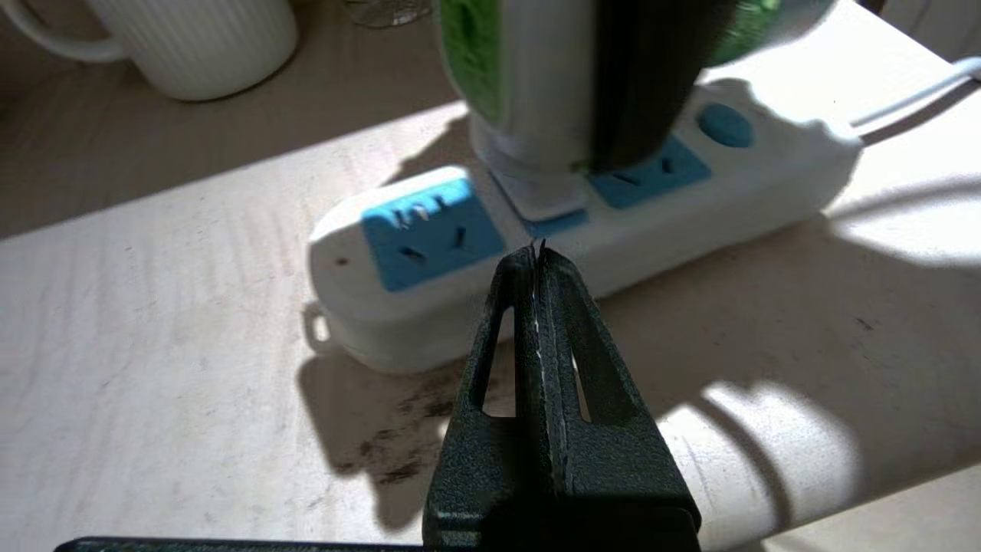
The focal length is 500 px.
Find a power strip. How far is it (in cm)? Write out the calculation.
Location: (430, 252)
Endpoints: (319, 304), (856, 136)
Apparent span = √((856 - 319)² + (304 - 136)²) = 563 px
Actual span ≈ 16.9 cm
Depth = focal length × actual span / apparent span = 500 × 16.9 / 563 = 15.0 cm
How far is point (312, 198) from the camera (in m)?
0.227
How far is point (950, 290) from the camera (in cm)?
16.1
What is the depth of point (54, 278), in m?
0.220
